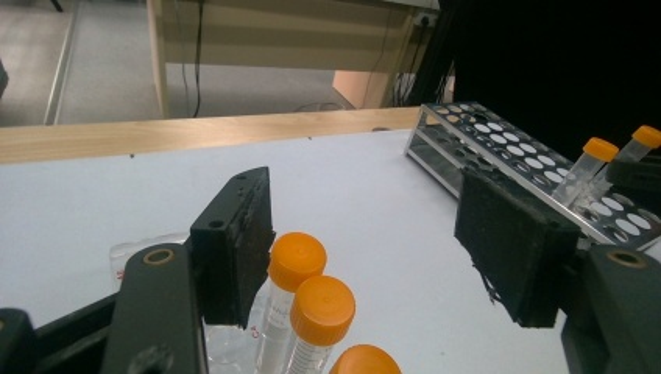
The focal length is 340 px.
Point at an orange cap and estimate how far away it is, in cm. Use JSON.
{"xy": [325, 301], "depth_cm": 11.1}
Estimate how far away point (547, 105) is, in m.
1.115
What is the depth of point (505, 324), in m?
0.268
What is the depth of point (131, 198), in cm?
28.9
